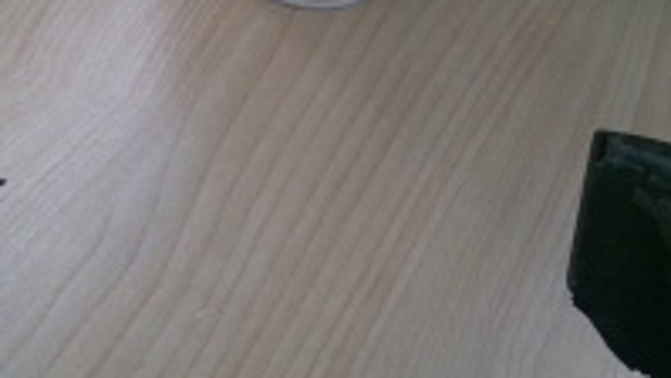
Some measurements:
**Question:** Order pixel (581, 69) and pixel (322, 113) by distance to the camera: which is closest?
[A] pixel (581, 69)
[B] pixel (322, 113)
**Answer:** [B] pixel (322, 113)

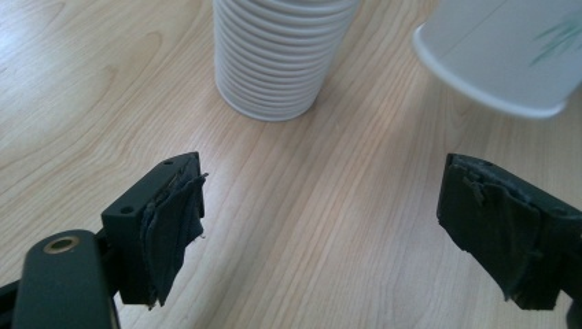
**Question:** Order pixel (91, 217) and pixel (111, 33) by distance to the camera: which is closest?
[A] pixel (91, 217)
[B] pixel (111, 33)
**Answer:** [A] pixel (91, 217)

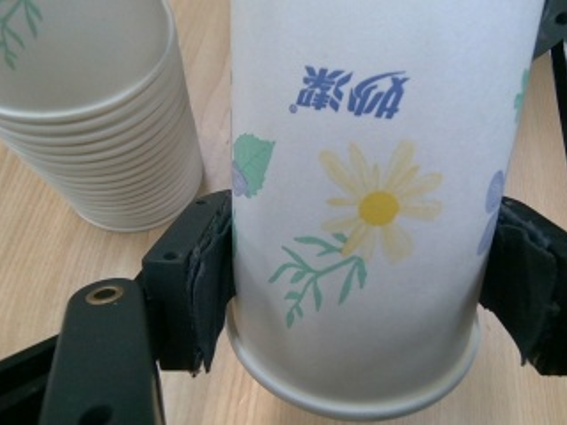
**Question:** Order pixel (348, 285) and pixel (139, 117) by distance to the camera: which is closest?
[A] pixel (348, 285)
[B] pixel (139, 117)
**Answer:** [A] pixel (348, 285)

